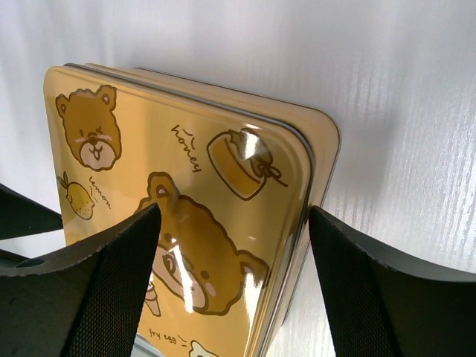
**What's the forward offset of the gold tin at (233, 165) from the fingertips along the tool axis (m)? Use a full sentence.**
The along-axis distance from the fingertips to the gold tin at (233, 165) works out to 0.007 m.

